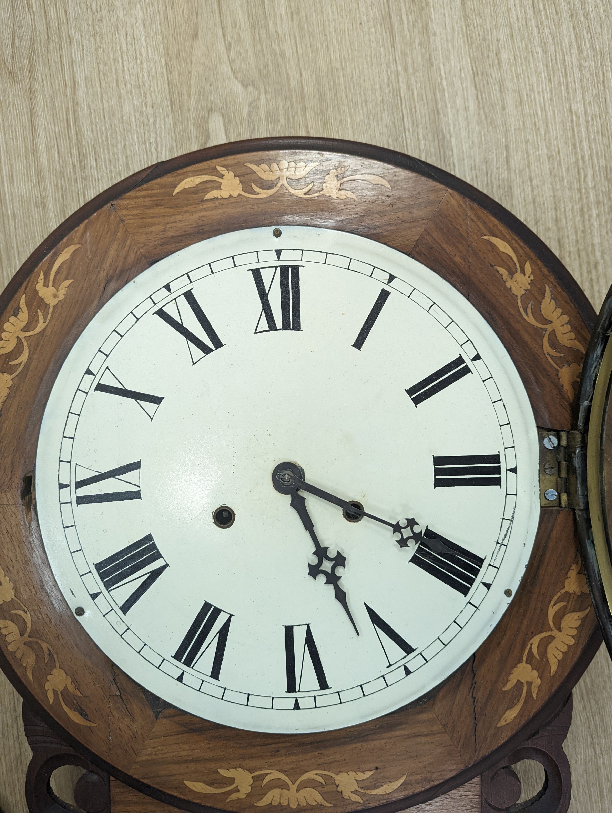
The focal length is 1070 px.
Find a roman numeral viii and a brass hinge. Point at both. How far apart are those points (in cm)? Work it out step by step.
Roman numeral viii: pixel (132, 571), depth ≈ 63.4 cm
Brass hinge: pixel (560, 469), depth ≈ 65.2 cm
Difference across the image ≈ 26.5 cm
Depth difference = 65.2 - 63.4 = 1.8 cm
Total distance = √(difference across the image² + depth difference²) = √(26.5² + 1.8²) = 26.6 cm
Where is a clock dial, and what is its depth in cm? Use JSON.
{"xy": [279, 479], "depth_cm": 63.4}
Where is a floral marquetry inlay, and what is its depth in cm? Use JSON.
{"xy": [293, 789], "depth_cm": 63.6}
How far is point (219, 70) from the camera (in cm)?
80.1
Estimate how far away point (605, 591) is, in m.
0.633
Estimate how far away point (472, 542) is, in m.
0.644
